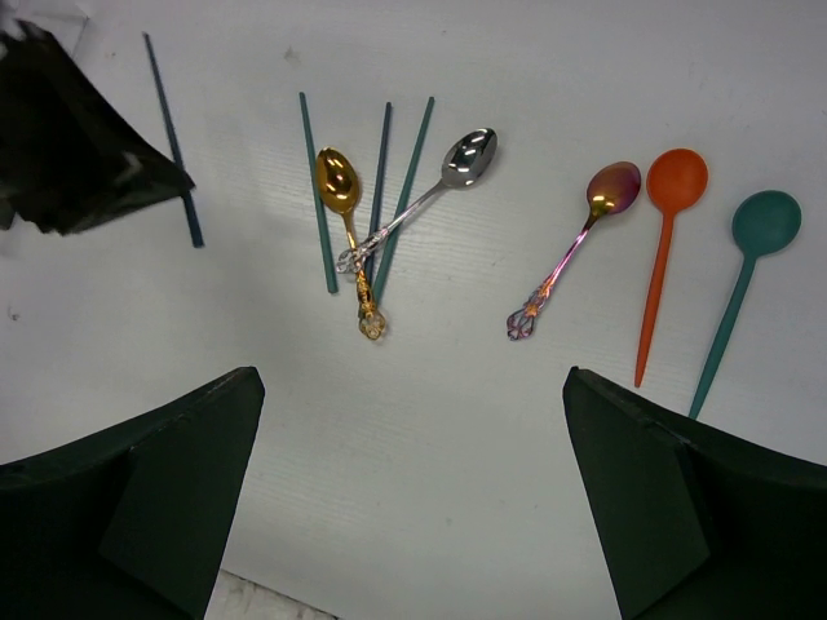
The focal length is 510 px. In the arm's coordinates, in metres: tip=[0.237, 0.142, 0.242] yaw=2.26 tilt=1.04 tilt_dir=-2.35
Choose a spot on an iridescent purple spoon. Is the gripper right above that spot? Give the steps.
Iridescent purple spoon: pixel (613, 190)
Where the gripper would land: (471, 391)
Gap right in the picture: about 0.108 m
Gap up in the picture: about 0.145 m
Picture right, in the arm's axes = (cos(yaw), sin(yaw)) = (cos(2.26), sin(2.26)) = (-0.636, 0.772)
Picture up, in the arm's axes = (-sin(yaw), cos(yaw)) = (-0.772, -0.636)
Move = gap right * picture right + gap up * picture up = 0.108 * (-0.636, 0.772) + 0.145 * (-0.772, -0.636) = (-0.181, -0.009) m
Goal = tip + move = (0.237, 0.142) + (-0.181, -0.009) = (0.056, 0.133) m
Length of the move = sqrt((-0.181)^2 + (-0.009)^2) = 0.181 m
Lined up (within 0.02 m)? 0.181 >= 0.02, so no
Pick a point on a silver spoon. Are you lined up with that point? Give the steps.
Silver spoon: pixel (469, 155)
Where the gripper would land: (471, 391)
Gap right in the picture: about 0.004 m
Gap up in the picture: about 0.179 m
Picture right, in the arm's axes = (cos(yaw), sin(yaw)) = (cos(2.26), sin(2.26)) = (-0.636, 0.772)
Picture up, in the arm's axes = (-sin(yaw), cos(yaw)) = (-0.772, -0.636)
Move = gap right * picture right + gap up * picture up = 0.004 * (-0.636, 0.772) + 0.179 * (-0.772, -0.636) = (-0.141, -0.111) m
Goal = tip + move = (0.237, 0.142) + (-0.141, -0.111) = (0.096, 0.031) m
Length of the move = sqrt((-0.141)^2 + (-0.111)^2) = 0.179 m
Lined up (within 0.02 m)? 0.179 >= 0.02, so no
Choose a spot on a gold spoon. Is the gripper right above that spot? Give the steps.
Gold spoon: pixel (337, 180)
Where the gripper would land: (471, 391)
Gap right in the picture: about -0.103 m
Gap up in the picture: about 0.169 m
Picture right, in the arm's axes = (cos(yaw), sin(yaw)) = (cos(2.26), sin(2.26)) = (-0.636, 0.772)
Picture up, in the arm's axes = (-sin(yaw), cos(yaw)) = (-0.772, -0.636)
Move = gap right * picture right + gap up * picture up = -0.103 * (-0.636, 0.772) + 0.169 * (-0.772, -0.636) = (-0.065, -0.187) m
Goal = tip + move = (0.237, 0.142) + (-0.065, -0.187) = (0.172, -0.045) m
Length of the move = sqrt((-0.065)^2 + (-0.187)^2) = 0.198 m
Lined up (within 0.02 m)? 0.198 >= 0.02, so no
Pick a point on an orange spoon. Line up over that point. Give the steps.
Orange spoon: pixel (679, 175)
Where the gripper would land: (471, 391)
Gap right in the picture: about 0.154 m
Gap up in the picture: about 0.154 m
Picture right, in the arm's axes = (cos(yaw), sin(yaw)) = (cos(2.26), sin(2.26)) = (-0.636, 0.772)
Picture up, in the arm's axes = (-sin(yaw), cos(yaw)) = (-0.772, -0.636)
Move = gap right * picture right + gap up * picture up = 0.154 * (-0.636, 0.772) + 0.154 * (-0.772, -0.636) = (-0.217, 0.021) m
Goal = tip + move = (0.237, 0.142) + (-0.217, 0.021) = (0.020, 0.163) m
Length of the move = sqrt((-0.217)^2 + 0.021^2) = 0.218 m
Lined up to begin with (within 0.02 m)? 0.218 >= 0.02, so no
